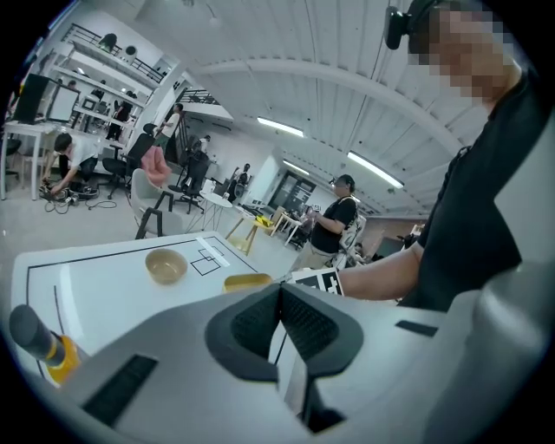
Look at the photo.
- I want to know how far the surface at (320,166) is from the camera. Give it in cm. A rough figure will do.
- 451 centimetres
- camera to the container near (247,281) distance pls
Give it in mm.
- 359 millimetres
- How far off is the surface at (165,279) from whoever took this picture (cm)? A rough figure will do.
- 25 centimetres
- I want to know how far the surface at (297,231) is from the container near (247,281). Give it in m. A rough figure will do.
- 3.77 metres
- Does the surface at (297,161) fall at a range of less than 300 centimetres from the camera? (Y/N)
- N
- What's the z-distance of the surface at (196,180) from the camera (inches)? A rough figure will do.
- 83 inches
